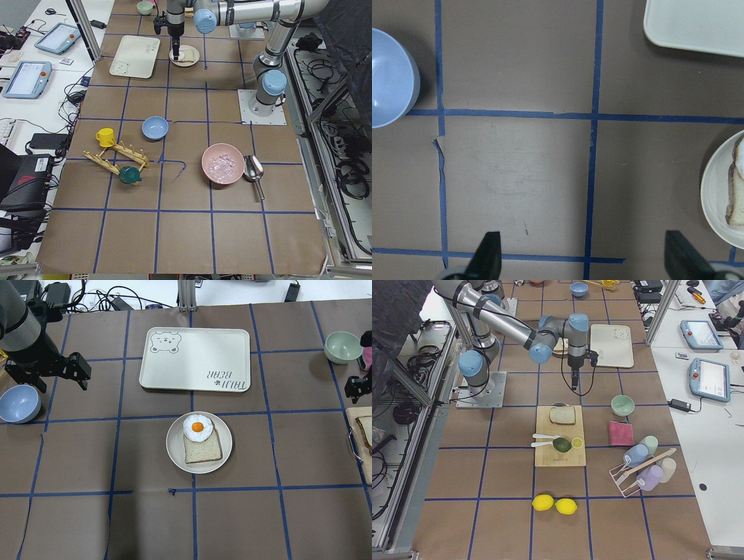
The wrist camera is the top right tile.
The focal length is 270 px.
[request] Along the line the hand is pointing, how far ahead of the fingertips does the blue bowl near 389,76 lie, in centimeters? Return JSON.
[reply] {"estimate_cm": 26.9}
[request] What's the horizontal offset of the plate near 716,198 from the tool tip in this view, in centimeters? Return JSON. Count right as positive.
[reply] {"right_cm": 23.8}
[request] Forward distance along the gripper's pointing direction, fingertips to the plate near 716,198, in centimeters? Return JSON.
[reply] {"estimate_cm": 26.2}
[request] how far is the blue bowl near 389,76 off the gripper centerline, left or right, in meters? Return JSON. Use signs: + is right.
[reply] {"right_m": -0.275}
